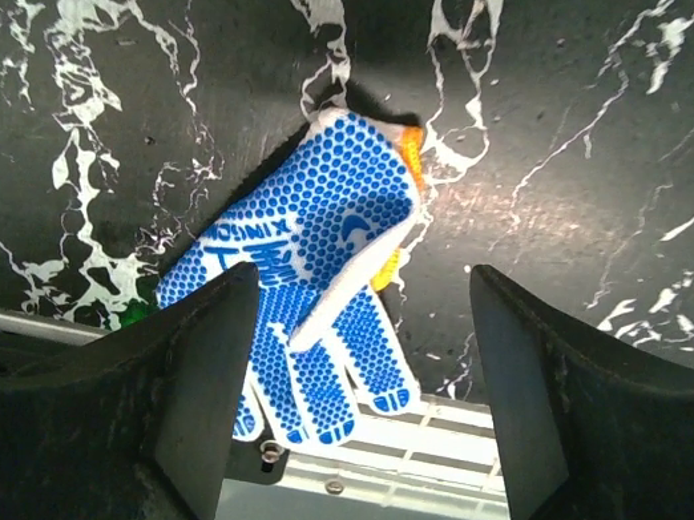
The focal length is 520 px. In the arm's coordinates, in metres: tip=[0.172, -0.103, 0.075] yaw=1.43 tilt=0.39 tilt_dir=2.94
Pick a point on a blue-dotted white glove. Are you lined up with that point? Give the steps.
Blue-dotted white glove: at (330, 217)
Going straight down, the gripper lands at: (362, 194)
Error right in the picture ≈ -0.012 m
Error up in the picture ≈ -0.009 m
Picture right, in the arm's axes = (cos(yaw), sin(yaw)) = (cos(1.43), sin(1.43)) = (0.140, 0.990)
Picture up, in the arm's axes = (-sin(yaw), cos(yaw)) = (-0.990, 0.140)
Move = error right × picture right + error up × picture up = -0.012 × (0.140, 0.990) + (-0.009) × (-0.990, 0.140) = (0.007, -0.013) m
New position = tip + move = (0.172, -0.103) + (0.007, -0.013) = (0.179, -0.116) m
Length of the move = √(0.007² + (-0.013)²) = 0.015 m
Lined up (within 0.02 m)? 0.015 < 0.02, so yes
